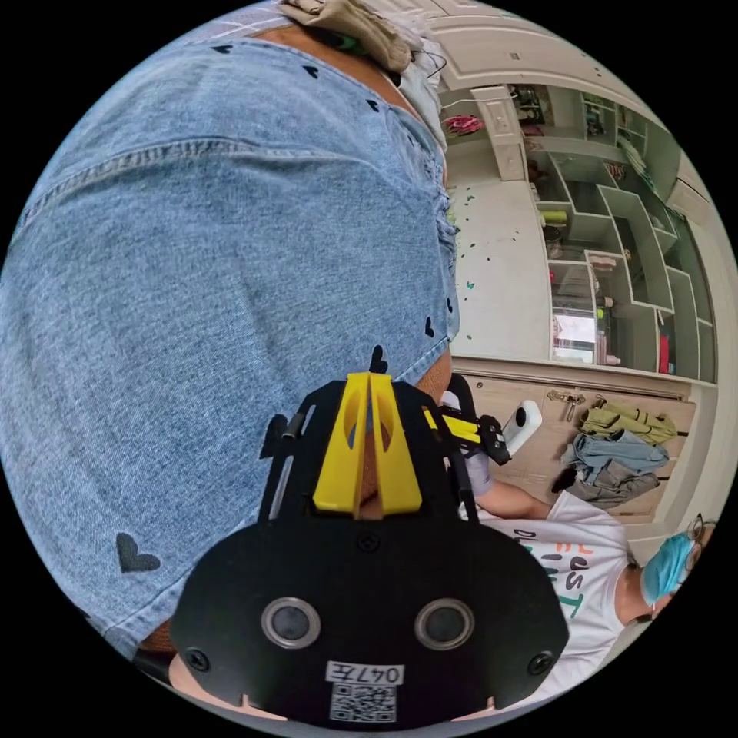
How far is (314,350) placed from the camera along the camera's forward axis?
0.364 metres

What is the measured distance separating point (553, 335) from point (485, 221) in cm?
187.0

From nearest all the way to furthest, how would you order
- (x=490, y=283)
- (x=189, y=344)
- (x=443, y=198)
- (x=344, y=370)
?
(x=189, y=344) < (x=344, y=370) < (x=443, y=198) < (x=490, y=283)

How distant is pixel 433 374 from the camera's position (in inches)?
31.28

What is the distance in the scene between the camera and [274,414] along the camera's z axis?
0.303m

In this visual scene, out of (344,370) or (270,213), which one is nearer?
(270,213)

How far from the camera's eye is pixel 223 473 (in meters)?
0.234

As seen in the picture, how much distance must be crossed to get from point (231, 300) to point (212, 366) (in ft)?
0.285

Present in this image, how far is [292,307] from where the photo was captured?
31.3 centimetres

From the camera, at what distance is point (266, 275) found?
0.268 metres

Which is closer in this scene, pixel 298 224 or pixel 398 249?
pixel 298 224

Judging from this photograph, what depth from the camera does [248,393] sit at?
27.1 cm

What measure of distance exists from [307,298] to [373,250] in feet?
0.732

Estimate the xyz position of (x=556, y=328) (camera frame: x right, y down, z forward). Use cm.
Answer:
(239.0, -61.2, 213.9)

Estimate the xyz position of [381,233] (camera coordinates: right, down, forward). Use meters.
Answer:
(0.025, -0.335, 0.443)

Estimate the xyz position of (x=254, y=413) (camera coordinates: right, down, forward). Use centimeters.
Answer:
(-16.5, 5.2, 27.9)

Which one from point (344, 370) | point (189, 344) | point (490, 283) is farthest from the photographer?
point (490, 283)

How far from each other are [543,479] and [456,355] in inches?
85.65

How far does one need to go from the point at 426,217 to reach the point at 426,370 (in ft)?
1.489

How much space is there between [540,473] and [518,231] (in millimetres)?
3339

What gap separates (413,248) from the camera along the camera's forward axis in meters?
0.514

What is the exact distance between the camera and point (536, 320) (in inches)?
86.35

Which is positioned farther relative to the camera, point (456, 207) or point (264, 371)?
point (456, 207)
